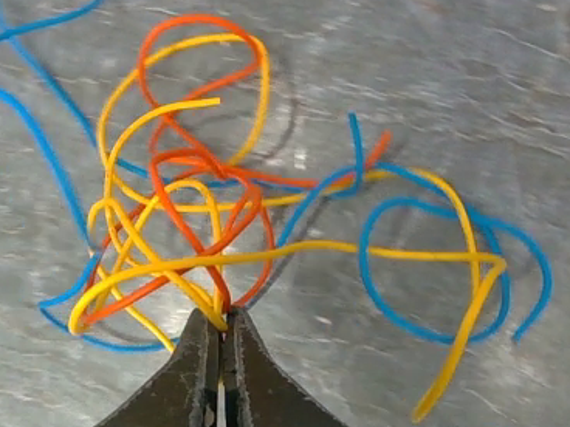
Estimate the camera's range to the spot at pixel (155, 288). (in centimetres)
18.6 cm
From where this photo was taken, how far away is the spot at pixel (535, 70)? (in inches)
6.4 in
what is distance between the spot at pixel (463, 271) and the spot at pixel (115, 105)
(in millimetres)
117 mm
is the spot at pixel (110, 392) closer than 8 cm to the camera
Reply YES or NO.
NO
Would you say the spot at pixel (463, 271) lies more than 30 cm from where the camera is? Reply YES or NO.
NO
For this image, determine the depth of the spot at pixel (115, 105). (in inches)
7.6 in
